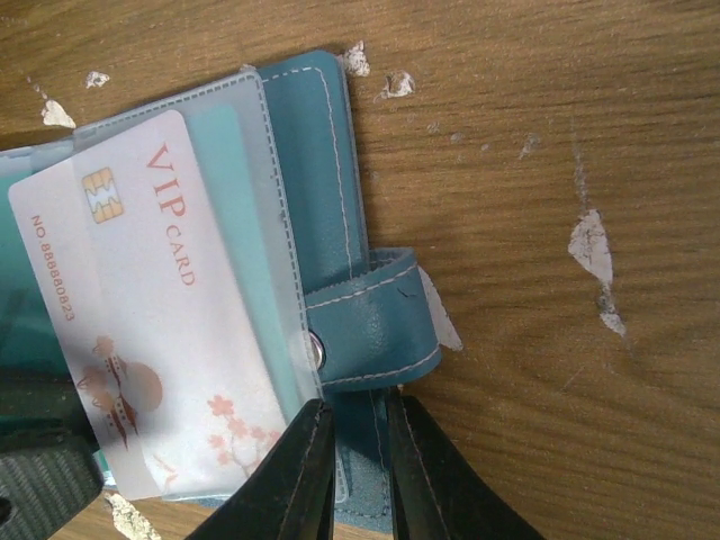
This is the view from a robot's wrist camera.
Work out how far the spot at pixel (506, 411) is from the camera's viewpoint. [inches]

Depth: 3.5 in.

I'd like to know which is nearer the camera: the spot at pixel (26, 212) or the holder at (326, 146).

The holder at (326, 146) is nearer the lens.

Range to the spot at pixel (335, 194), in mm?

About 88 mm from the camera.

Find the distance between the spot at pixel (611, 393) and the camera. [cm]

Approximately 8.0 cm.

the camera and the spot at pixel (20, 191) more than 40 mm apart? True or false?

True

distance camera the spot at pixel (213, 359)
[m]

Close to 0.100 m.

